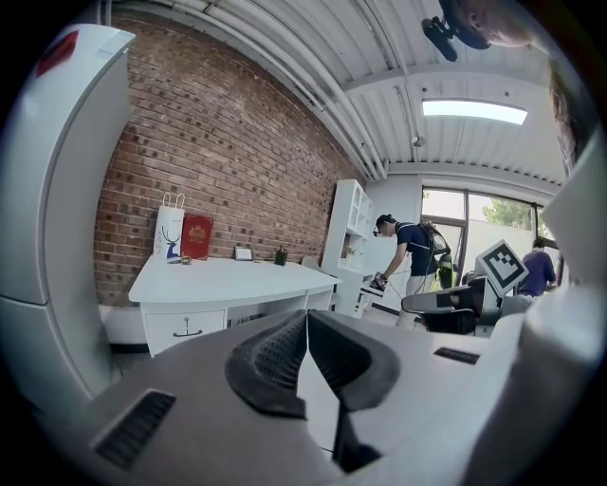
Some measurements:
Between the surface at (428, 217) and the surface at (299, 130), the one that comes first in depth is the surface at (299, 130).
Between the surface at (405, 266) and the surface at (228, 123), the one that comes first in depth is the surface at (228, 123).
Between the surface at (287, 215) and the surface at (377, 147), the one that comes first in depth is the surface at (287, 215).
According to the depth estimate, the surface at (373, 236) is 2.50 m from the camera.
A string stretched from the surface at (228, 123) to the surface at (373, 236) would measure 2.63 m.
